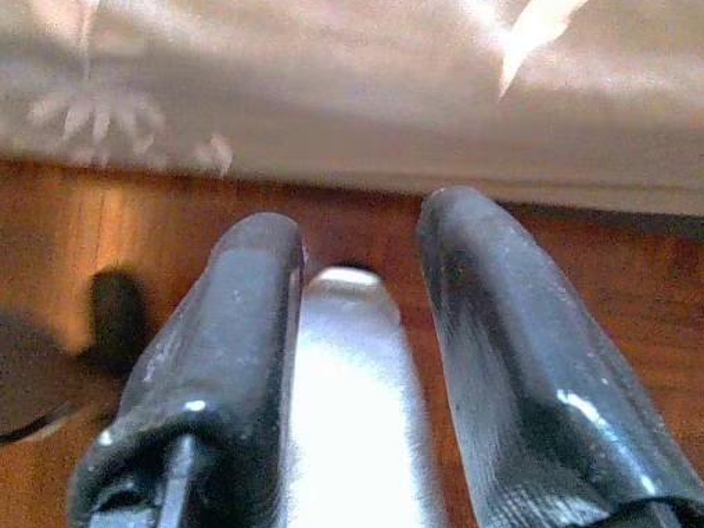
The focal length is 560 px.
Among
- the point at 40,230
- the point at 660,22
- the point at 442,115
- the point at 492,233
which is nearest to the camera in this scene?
the point at 492,233

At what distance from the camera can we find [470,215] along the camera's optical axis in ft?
0.260

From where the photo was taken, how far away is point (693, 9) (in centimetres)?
24.9

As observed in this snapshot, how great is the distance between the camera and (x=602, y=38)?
26.1 centimetres

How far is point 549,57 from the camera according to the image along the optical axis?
0.894ft

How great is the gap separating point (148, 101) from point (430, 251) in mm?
324

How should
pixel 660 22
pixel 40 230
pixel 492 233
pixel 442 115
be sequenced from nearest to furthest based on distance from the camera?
1. pixel 492 233
2. pixel 660 22
3. pixel 442 115
4. pixel 40 230

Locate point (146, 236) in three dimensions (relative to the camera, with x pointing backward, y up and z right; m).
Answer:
(-0.675, 0.034, -0.253)

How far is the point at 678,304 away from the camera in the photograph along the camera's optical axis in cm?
73.5

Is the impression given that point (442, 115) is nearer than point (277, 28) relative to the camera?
No

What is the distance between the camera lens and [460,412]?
78 mm

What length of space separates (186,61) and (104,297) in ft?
1.446

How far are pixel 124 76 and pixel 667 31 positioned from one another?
291 millimetres

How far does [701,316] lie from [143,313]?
73.6cm

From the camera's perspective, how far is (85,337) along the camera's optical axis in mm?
667

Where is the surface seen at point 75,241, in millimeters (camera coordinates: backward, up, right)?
(-667, 27, -336)

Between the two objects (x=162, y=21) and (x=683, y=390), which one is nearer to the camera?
(x=162, y=21)

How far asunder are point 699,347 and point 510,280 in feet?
2.703

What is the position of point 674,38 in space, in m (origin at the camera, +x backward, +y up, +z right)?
(-0.257, 0.105, 0.150)

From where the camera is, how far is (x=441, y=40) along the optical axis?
0.887ft

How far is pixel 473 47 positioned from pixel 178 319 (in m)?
0.250

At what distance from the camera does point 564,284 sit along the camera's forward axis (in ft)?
0.221

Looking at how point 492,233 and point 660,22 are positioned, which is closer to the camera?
point 492,233
